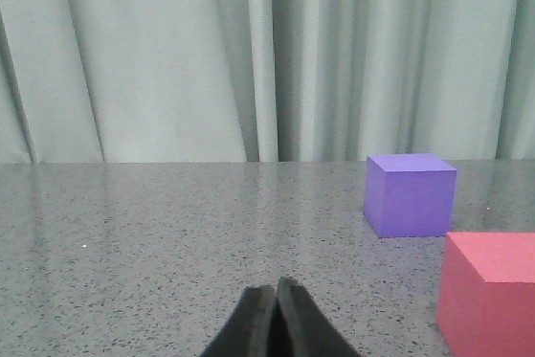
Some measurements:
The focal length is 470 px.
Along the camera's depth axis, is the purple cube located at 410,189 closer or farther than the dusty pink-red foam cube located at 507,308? farther
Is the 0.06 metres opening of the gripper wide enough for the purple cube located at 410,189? No
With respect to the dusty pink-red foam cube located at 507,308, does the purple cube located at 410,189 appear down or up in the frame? up
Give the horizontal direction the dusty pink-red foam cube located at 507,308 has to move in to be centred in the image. left
